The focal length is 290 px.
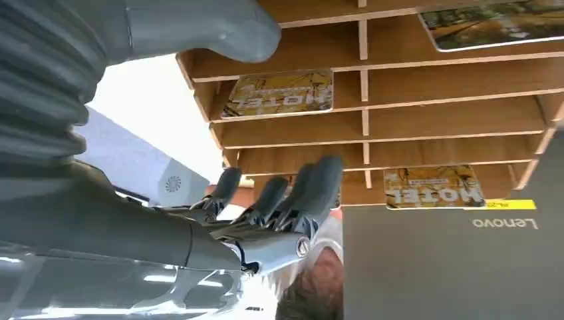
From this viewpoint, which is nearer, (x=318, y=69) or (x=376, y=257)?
(x=318, y=69)

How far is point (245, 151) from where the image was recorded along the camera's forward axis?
0.235m

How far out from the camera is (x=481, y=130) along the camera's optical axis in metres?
0.174

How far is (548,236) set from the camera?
0.308 m

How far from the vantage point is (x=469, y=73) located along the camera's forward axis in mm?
164

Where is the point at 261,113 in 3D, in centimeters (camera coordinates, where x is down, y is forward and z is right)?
(-2.3, 13.9, -1.0)

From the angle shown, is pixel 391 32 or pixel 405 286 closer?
pixel 391 32

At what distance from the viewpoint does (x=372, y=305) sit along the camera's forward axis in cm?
30.7

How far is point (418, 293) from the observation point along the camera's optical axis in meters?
0.303

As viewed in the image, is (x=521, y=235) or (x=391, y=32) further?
(x=521, y=235)

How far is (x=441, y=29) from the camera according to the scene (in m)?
0.114

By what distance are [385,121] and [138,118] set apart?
0.319 meters

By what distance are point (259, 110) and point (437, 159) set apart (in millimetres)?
134

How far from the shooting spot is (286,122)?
0.207 m

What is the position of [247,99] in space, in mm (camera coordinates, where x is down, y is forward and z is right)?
(-33, 150, -18)

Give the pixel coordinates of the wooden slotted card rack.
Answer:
(425, 100)

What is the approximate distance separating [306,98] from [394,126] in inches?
3.03

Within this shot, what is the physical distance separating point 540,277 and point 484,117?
226 millimetres
